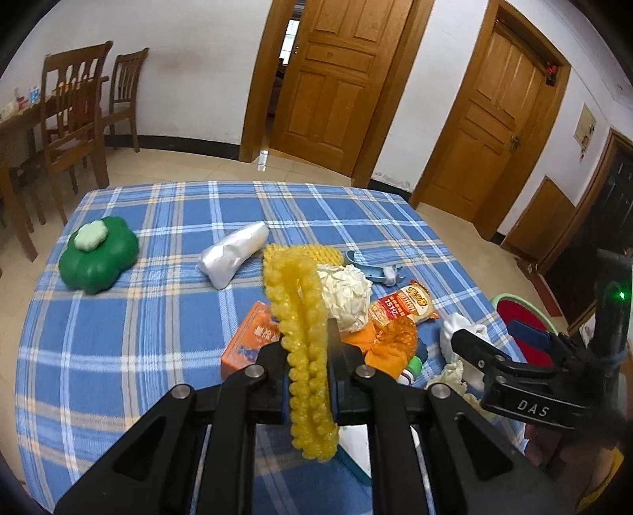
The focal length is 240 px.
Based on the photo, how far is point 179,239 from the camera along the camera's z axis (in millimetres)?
228

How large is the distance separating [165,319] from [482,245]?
226.4 cm

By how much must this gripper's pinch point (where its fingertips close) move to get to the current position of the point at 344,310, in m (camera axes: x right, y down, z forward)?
(0.020, -0.004, 0.023)

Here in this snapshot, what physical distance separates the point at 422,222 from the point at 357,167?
4.899 feet

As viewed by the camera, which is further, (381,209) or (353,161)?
(353,161)

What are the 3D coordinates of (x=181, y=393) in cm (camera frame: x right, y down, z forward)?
(-4.1, 4.1, 6.0)

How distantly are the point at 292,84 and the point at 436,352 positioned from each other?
2042mm

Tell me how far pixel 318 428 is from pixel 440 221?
2.043 m

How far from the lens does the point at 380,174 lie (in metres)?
1.648

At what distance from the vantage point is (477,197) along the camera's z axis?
1.859 m

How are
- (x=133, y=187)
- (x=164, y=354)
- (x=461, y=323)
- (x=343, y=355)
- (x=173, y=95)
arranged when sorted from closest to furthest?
(x=343, y=355)
(x=164, y=354)
(x=461, y=323)
(x=133, y=187)
(x=173, y=95)

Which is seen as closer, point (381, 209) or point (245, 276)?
point (245, 276)

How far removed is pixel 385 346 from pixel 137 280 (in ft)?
0.716

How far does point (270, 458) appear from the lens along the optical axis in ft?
0.380

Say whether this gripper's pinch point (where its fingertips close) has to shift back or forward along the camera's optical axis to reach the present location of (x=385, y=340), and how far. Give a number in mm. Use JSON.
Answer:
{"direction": "forward", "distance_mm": 42}

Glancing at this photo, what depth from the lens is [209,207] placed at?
0.278 m

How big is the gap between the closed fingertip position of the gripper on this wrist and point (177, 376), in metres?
0.106

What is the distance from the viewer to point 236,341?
0.127 m

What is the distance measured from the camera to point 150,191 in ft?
0.900

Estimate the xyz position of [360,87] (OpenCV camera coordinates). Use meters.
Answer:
(0.338, -1.271, 1.420)

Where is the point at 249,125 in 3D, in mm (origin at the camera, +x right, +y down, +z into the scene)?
(-452, -963, 1477)

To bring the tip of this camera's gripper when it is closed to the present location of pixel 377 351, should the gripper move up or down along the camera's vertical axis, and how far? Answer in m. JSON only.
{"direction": "down", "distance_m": 0.031}

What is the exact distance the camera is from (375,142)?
1489 millimetres

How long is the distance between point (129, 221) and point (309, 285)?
10.43 inches

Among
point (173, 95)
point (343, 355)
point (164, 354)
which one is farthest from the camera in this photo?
point (173, 95)

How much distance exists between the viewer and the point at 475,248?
1673mm
